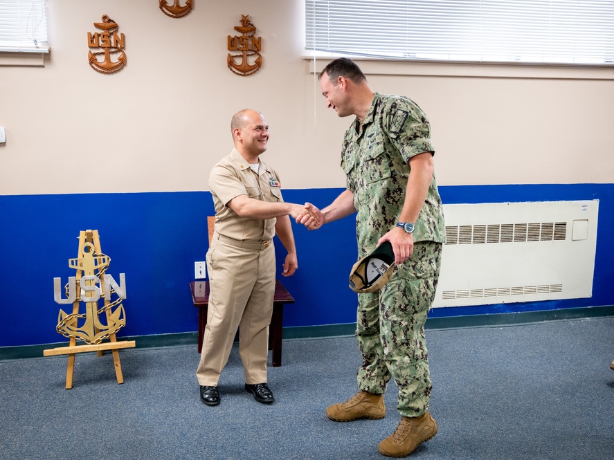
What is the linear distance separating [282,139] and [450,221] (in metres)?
1.29

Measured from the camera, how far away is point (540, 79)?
401 cm

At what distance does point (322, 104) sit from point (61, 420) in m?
2.34

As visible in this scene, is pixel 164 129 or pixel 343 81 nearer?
pixel 343 81

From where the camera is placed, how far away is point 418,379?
2.35 metres

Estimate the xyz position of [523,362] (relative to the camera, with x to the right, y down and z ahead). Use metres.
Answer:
(1.31, 0.80, 3.44)

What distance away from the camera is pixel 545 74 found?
3.99m

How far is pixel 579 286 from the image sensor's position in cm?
421

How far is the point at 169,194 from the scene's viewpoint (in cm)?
355

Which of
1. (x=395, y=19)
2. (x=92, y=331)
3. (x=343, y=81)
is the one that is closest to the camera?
(x=343, y=81)

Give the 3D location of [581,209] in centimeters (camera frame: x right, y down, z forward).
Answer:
(199, -15, 413)

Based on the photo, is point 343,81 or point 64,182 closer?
point 343,81

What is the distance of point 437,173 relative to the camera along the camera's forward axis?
3.92 m

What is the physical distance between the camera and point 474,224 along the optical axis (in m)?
3.97

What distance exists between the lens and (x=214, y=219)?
357 centimetres

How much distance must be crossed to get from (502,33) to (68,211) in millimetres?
3060

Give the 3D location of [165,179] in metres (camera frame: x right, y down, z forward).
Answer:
(-0.88, -0.31, 3.55)

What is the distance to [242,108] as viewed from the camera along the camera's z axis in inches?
141

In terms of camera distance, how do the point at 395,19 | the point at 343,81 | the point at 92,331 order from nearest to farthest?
the point at 343,81, the point at 92,331, the point at 395,19

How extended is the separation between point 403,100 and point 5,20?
2.39m

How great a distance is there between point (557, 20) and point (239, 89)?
228 cm

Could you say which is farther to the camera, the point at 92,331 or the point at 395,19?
the point at 395,19

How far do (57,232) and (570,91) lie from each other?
3569mm
